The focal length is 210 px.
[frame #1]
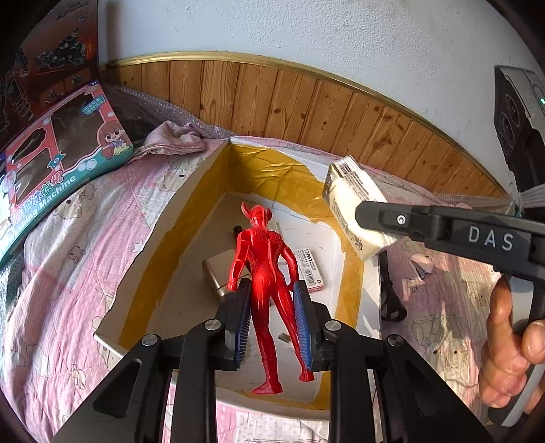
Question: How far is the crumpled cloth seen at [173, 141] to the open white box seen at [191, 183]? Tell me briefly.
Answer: Around 24.8 cm, point to point.

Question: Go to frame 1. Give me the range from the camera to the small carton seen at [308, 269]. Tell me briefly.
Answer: Roughly 30.5 cm from the viewpoint.

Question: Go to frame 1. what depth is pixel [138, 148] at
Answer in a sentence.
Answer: The depth is 34.4 cm.

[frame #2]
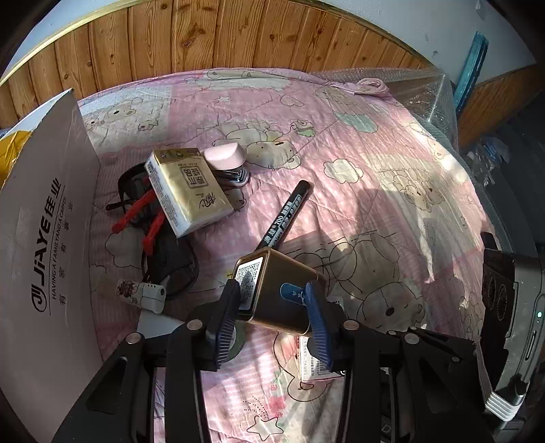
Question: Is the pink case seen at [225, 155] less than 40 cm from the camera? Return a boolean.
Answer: true

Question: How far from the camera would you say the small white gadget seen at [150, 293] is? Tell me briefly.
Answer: Approximately 12.3 cm.

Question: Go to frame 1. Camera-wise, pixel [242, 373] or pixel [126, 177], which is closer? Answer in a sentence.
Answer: The closer one is pixel [242, 373].

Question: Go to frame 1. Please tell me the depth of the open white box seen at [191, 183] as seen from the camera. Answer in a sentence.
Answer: That's 23.4 cm.

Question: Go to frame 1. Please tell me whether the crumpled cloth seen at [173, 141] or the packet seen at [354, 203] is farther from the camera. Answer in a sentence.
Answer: The crumpled cloth, it's more distant.

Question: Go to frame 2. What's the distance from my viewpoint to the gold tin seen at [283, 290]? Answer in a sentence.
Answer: Its depth is about 12.0 cm.

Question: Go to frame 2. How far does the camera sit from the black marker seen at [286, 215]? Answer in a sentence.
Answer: It's about 20.1 cm away.

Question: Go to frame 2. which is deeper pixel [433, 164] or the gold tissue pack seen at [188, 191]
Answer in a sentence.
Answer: Pixel [433, 164] lies farther out.

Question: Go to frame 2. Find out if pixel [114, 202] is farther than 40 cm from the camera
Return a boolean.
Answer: false

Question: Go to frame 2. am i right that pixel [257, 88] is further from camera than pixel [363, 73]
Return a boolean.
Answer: false

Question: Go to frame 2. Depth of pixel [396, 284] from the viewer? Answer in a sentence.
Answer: Pixel [396, 284] sits about 19.4 cm away.

